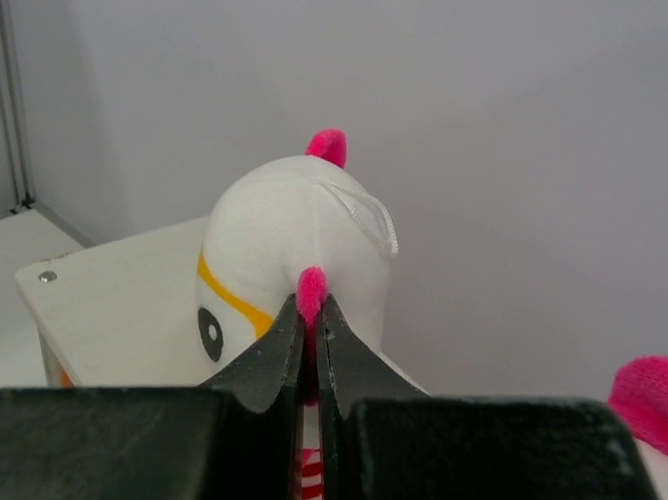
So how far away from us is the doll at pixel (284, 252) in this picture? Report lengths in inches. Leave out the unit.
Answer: 5.8
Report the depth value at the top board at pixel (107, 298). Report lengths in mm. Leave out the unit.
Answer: 337
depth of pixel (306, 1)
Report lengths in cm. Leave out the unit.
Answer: 46.7
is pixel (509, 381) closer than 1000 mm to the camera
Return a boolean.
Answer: True
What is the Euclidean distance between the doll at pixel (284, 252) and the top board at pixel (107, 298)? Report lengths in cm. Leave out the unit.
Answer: 25.0
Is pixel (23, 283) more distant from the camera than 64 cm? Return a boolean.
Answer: False
